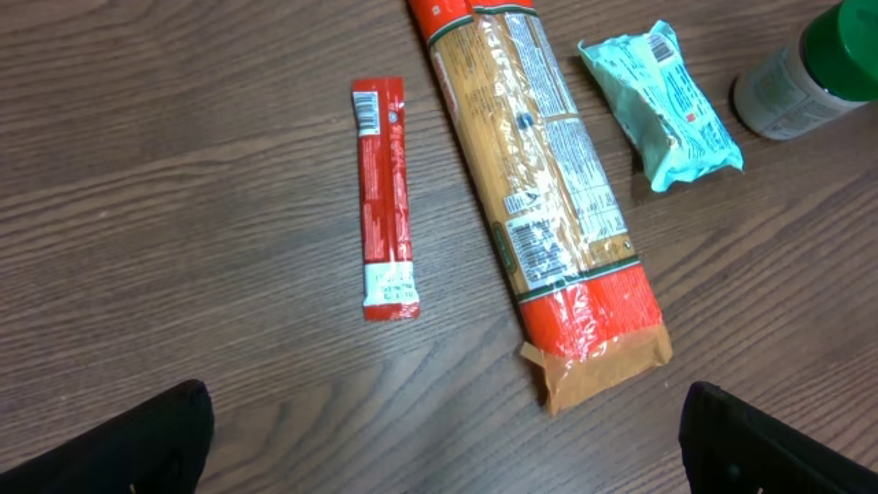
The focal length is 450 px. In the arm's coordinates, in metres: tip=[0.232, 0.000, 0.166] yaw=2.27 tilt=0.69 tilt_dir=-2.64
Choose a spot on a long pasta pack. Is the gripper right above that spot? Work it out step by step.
Long pasta pack: at (559, 232)
Going straight down, the gripper lands at: (389, 369)
Gap right in the picture ~ 0.097 m
Gap up in the picture ~ 0.082 m
Picture right, in the arm's axes = (cos(yaw), sin(yaw)) = (cos(2.27), sin(2.27)) = (-0.644, 0.765)
Picture up, in the arm's axes = (-sin(yaw), cos(yaw)) = (-0.765, -0.644)
Move = gap right * picture right + gap up * picture up = 0.097 * (-0.644, 0.765) + 0.082 * (-0.765, -0.644) = (-0.125, 0.021) m
Goal = tip + move = (0.232, 0.000) + (-0.125, 0.021) = (0.107, 0.021) m
Distance to move = sqrt((-0.125)**2 + 0.021**2) = 0.127 m
Lined up (within 0.02 m)? 0.127 >= 0.02, so no
